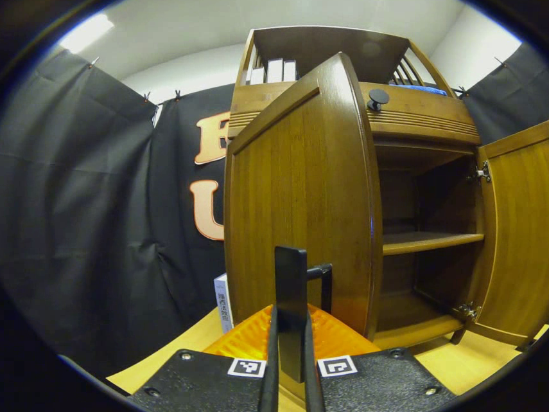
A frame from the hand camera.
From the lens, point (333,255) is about 143 mm away.
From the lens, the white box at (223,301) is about 533 mm away.
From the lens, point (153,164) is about 962 mm away.
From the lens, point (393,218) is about 632 mm away.
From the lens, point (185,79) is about 1102 mm away.
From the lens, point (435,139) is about 294 mm away.
